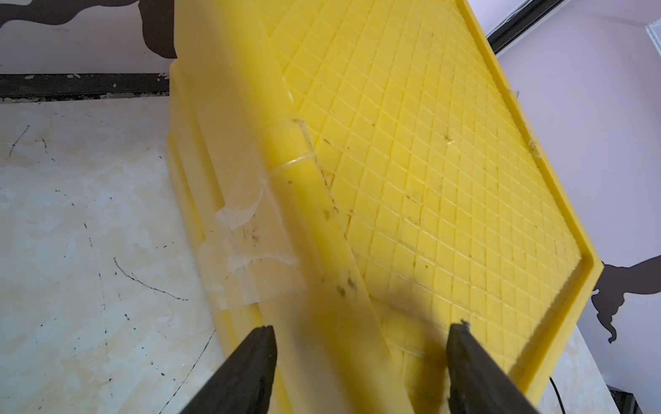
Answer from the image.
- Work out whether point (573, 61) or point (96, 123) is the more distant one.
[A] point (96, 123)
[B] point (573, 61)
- B
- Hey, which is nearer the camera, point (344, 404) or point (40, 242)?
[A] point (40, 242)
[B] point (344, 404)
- B
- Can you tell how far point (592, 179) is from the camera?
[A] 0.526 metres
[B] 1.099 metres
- A
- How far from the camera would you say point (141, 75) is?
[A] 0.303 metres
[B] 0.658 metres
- A
